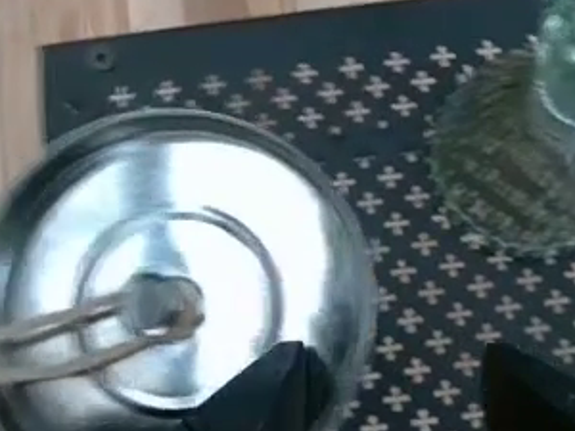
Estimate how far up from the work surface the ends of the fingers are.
The tips are 22.7 centimetres up.
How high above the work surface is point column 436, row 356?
It's 13.6 centimetres up.
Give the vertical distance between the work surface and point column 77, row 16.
Its height is 0.0 centimetres.
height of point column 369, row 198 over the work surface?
Its height is 13.6 centimetres.
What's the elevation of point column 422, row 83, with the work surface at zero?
Its height is 13.6 centimetres.
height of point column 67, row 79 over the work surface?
Its height is 13.6 centimetres.
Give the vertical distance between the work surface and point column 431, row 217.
It's 13.6 centimetres up.
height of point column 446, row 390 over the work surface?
It's 13.6 centimetres up.
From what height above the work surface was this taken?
The camera is at 33.8 centimetres.
